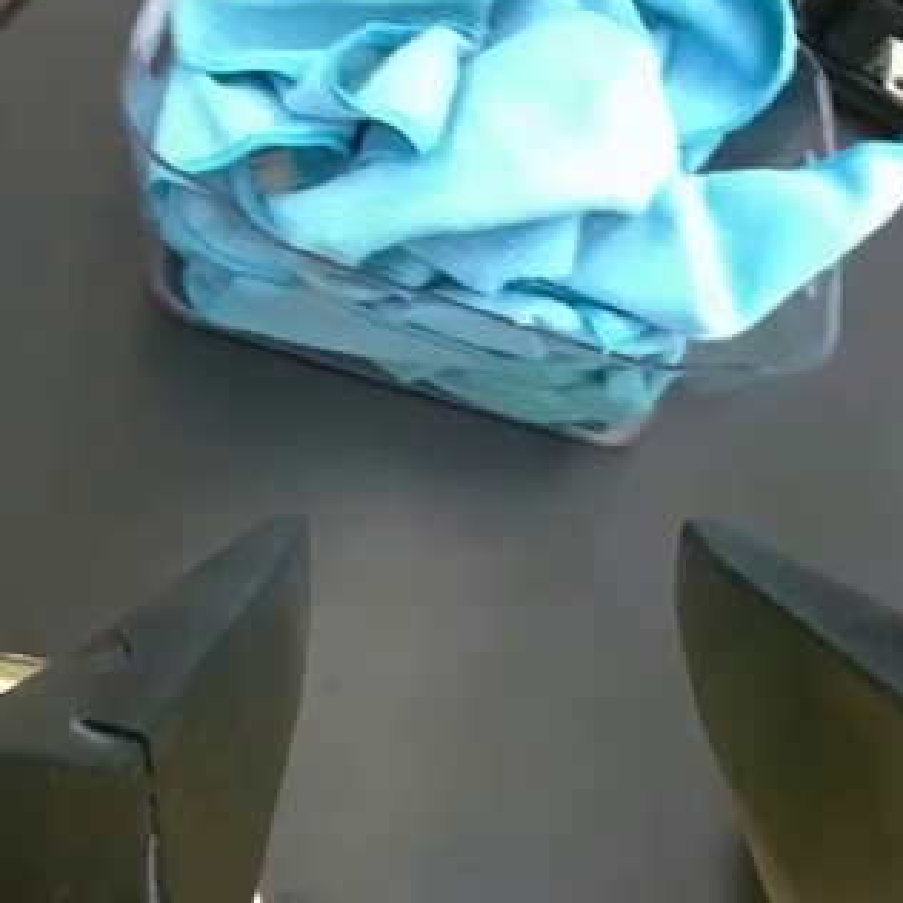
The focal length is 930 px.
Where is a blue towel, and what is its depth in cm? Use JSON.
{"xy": [472, 72], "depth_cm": 28.2}
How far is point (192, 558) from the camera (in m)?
0.338
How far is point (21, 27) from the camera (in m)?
0.408
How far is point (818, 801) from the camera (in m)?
0.077
